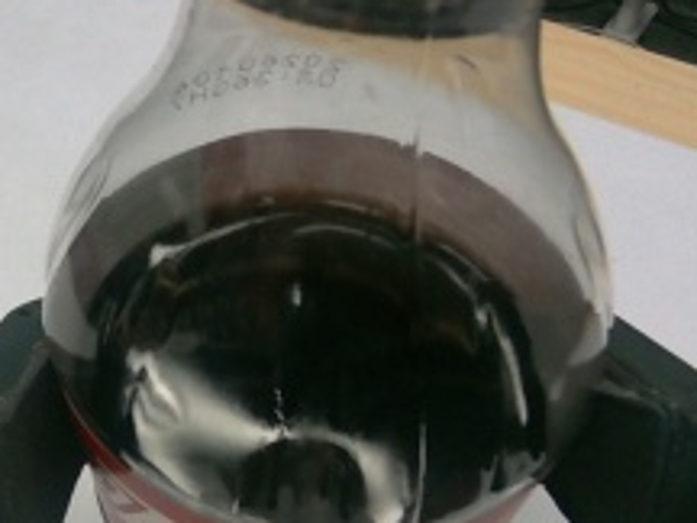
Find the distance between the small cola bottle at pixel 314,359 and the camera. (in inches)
2.5 in.

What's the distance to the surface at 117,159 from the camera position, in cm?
6.9 cm.

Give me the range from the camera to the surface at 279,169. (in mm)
62 mm.

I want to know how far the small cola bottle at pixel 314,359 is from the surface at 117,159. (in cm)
2.8 cm.

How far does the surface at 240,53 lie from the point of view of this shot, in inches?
2.3 in.

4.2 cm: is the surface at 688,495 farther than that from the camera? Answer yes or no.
Yes.

